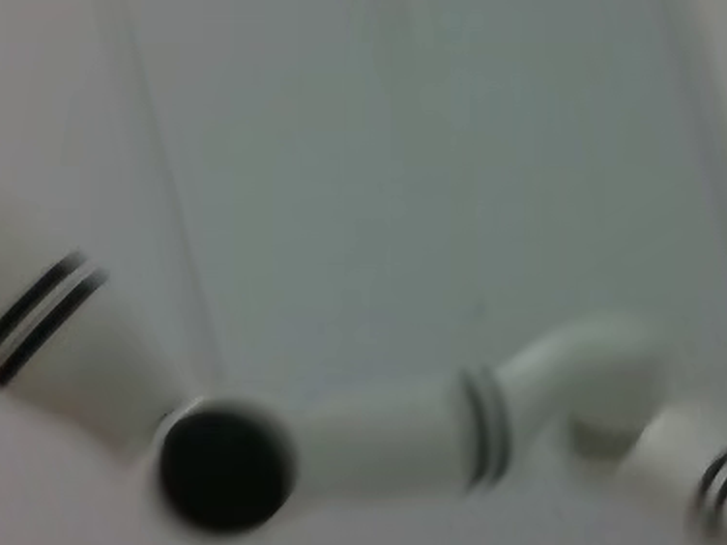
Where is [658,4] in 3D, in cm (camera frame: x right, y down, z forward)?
(35.2, -32.1, 137.8)

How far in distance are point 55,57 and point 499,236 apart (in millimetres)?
603

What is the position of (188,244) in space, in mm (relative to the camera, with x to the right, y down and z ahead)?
(-211, -34, 1444)

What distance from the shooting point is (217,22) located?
4.855ft

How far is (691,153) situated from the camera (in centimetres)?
134.6

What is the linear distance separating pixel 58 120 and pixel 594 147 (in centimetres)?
66.1

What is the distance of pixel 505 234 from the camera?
1.382 m

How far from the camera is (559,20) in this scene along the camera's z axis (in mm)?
1411

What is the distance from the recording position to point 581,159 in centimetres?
137.8

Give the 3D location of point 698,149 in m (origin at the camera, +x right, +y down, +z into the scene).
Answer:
(0.394, -0.145, 1.350)

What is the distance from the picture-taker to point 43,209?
147.9 cm

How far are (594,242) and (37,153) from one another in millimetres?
692

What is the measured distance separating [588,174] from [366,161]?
27.0 cm

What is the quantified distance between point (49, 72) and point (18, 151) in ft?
0.350

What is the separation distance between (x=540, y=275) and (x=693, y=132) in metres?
0.247

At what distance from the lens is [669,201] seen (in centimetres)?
134.1

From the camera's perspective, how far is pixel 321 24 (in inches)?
57.46

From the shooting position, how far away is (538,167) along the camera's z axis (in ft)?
4.553
